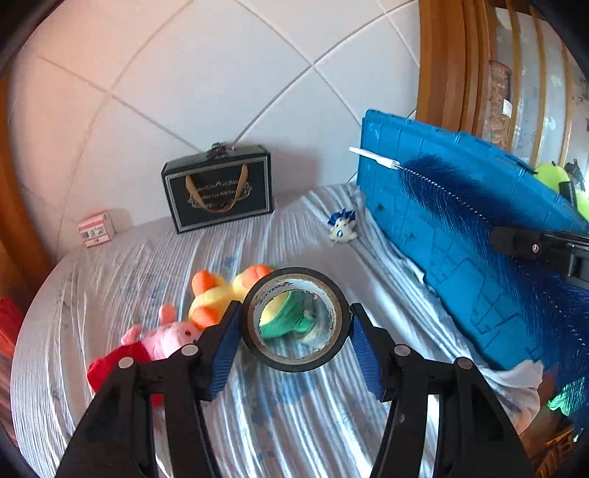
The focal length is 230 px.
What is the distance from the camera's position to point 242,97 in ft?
1.681

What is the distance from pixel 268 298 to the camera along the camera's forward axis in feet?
0.390

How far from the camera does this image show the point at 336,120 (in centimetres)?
65.0

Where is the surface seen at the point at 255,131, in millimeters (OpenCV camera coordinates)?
(-110, -342, 587)

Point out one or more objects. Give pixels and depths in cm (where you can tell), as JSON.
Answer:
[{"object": "small red-and-white carton", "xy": [96, 228]}, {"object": "tape roll", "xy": [295, 319], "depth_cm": 30.3}, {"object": "big blue plastic crate", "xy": [441, 235], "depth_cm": 29.8}, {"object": "black gift box", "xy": [218, 187], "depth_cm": 52.0}]

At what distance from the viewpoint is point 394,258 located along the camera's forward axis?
441mm

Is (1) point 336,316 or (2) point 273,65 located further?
(2) point 273,65

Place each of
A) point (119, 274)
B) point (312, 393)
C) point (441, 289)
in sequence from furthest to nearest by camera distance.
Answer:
point (119, 274) > point (441, 289) > point (312, 393)

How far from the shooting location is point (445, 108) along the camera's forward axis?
2.026 ft

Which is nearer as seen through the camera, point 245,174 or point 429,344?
point 429,344

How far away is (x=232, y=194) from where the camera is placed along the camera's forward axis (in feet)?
1.786

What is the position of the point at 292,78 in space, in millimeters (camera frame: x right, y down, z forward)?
(-3, -497, 521)

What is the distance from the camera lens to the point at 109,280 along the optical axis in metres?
0.404

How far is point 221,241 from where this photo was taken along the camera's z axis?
0.524 metres

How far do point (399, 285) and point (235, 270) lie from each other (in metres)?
0.328

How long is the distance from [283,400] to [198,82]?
71.0 cm

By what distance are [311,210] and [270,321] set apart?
0.417 meters

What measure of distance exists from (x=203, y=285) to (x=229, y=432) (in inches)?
8.45
